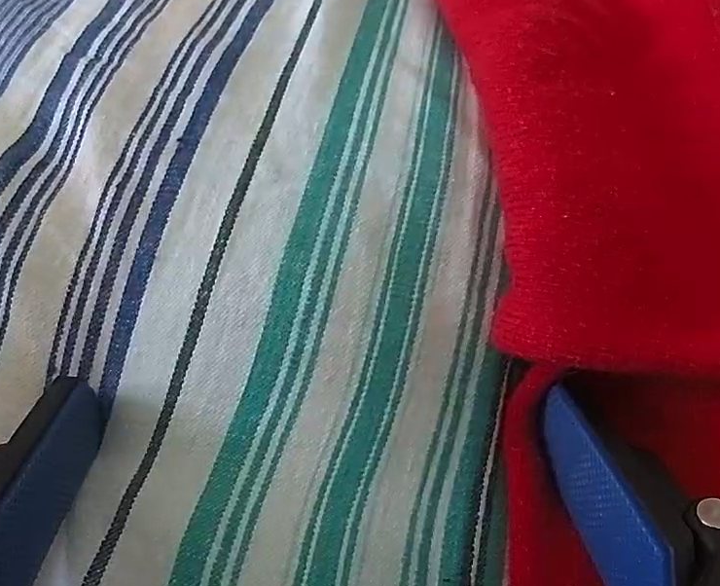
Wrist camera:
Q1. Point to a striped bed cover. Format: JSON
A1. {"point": [126, 65]}

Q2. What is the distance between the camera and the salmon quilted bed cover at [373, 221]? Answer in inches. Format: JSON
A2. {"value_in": null}

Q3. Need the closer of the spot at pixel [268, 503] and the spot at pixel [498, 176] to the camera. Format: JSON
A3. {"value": "spot at pixel [268, 503]"}

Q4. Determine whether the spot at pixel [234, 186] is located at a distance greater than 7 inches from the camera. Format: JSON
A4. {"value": false}

